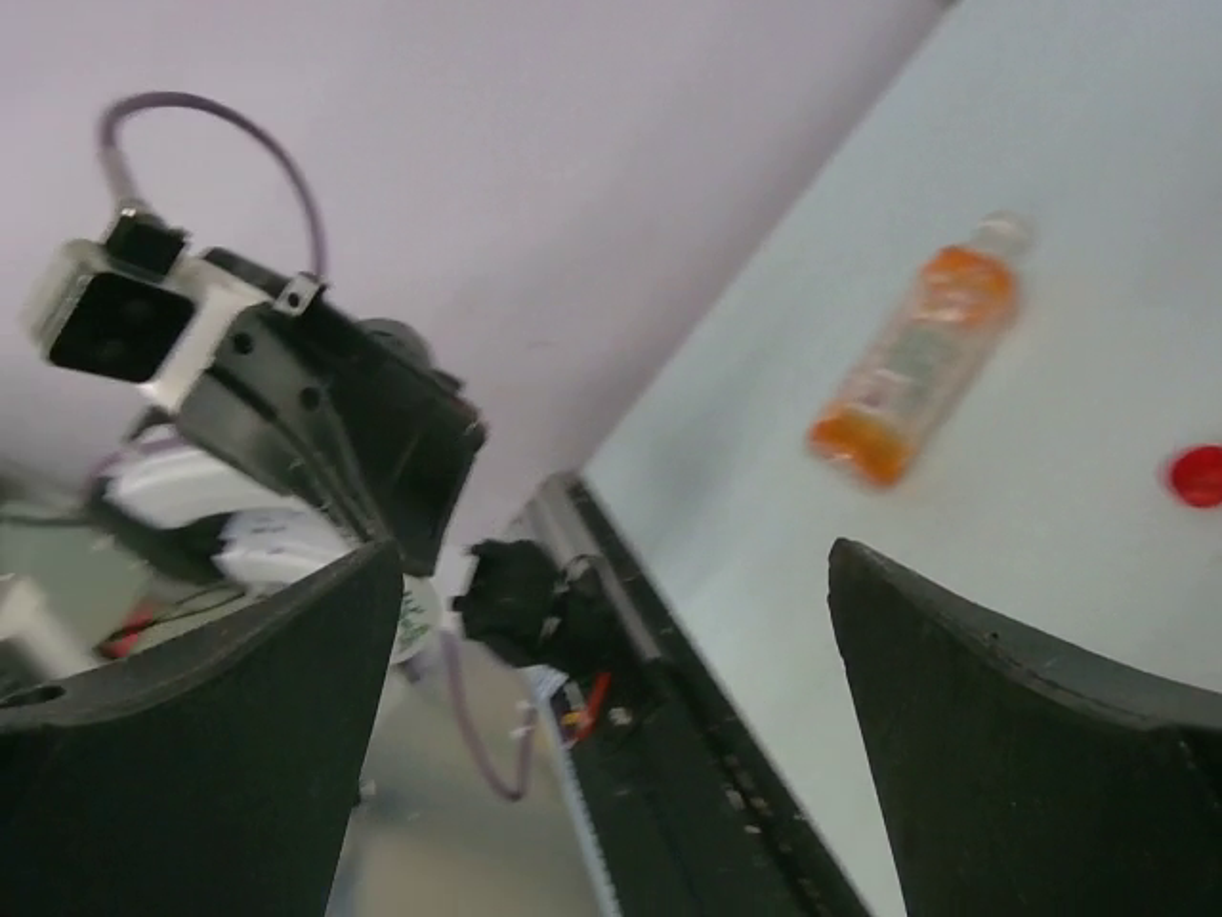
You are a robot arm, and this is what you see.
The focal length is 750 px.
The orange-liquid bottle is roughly 7.3 cm across.
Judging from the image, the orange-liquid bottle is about 21.8 cm long.
